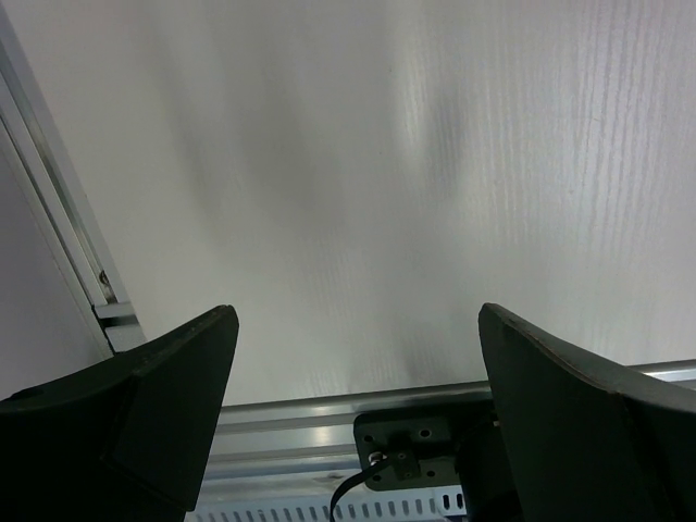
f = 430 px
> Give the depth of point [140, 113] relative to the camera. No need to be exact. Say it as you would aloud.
Twenty-two centimetres
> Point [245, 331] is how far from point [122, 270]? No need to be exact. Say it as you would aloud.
Eight centimetres
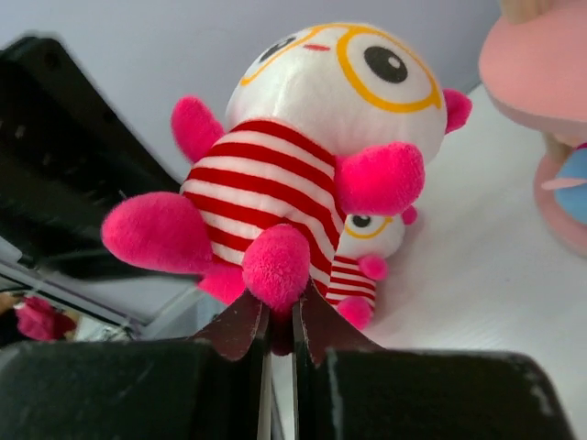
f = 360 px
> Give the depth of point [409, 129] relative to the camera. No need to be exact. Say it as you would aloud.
Sixteen centimetres
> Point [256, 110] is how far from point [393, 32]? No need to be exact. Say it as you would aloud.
Forty-six centimetres
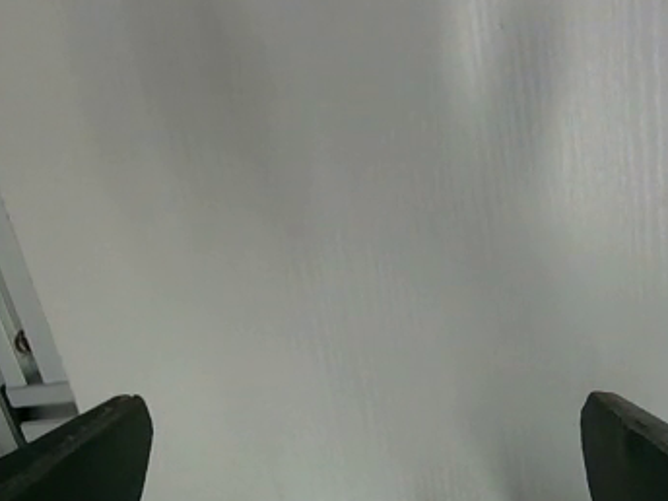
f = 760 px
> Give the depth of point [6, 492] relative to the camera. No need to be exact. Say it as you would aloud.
Nine centimetres
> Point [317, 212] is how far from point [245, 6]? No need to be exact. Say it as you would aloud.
Seven centimetres
